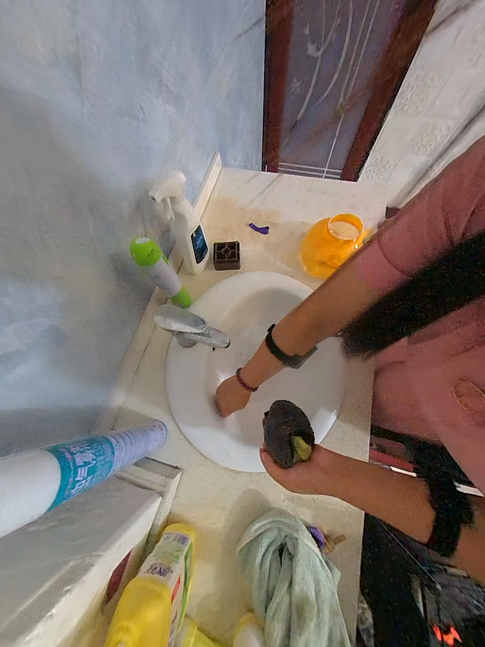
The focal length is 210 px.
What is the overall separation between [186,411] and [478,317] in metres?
0.553

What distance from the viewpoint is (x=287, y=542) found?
37.7cm

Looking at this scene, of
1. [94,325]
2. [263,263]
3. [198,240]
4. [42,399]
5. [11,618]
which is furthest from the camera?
[263,263]

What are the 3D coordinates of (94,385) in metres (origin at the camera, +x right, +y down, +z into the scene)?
(-0.315, 0.132, 0.441)

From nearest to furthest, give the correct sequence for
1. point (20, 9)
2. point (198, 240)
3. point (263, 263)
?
point (20, 9) → point (198, 240) → point (263, 263)

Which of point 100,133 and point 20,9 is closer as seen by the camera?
point 20,9

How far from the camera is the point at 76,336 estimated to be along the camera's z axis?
38.0 centimetres

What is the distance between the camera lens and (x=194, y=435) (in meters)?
0.485

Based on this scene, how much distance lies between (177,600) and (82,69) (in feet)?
2.622

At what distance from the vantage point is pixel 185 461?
47.0cm

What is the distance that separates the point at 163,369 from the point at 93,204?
0.384 meters

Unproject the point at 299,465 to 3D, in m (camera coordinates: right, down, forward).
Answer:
(0.085, 0.210, 0.307)

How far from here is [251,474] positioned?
0.457 m

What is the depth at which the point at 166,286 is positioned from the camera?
0.498 m

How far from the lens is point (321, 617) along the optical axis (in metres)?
0.343

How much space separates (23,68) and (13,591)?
0.552 meters

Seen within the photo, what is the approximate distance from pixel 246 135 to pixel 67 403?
55.79 inches

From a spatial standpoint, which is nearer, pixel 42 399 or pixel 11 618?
pixel 11 618

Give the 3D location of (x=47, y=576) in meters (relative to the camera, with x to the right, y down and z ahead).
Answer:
(-0.202, 0.261, 0.214)

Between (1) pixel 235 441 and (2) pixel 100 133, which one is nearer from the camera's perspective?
(2) pixel 100 133

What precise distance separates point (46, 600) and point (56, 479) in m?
0.100

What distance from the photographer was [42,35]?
0.252 m

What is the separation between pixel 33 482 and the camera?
20.7 centimetres
